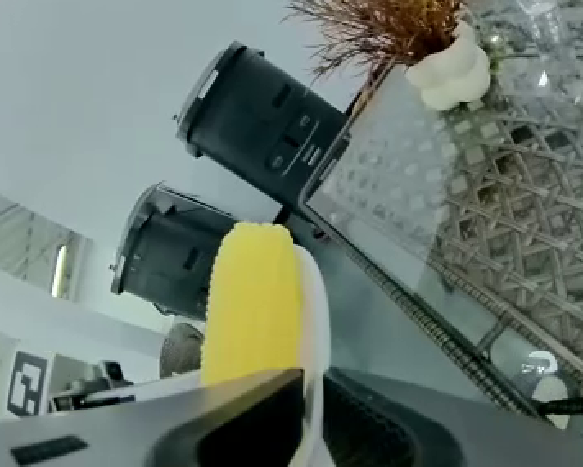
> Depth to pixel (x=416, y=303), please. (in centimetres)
approx. 21.3 cm
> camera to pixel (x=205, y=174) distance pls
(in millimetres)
approx. 1797 mm
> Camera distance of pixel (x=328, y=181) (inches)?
approx. 18.7 in
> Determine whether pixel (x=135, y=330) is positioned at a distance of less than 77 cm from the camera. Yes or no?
no
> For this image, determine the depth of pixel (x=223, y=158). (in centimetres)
approx. 120.8 cm
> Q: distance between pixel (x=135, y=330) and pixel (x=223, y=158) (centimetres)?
approx. 112.6 cm
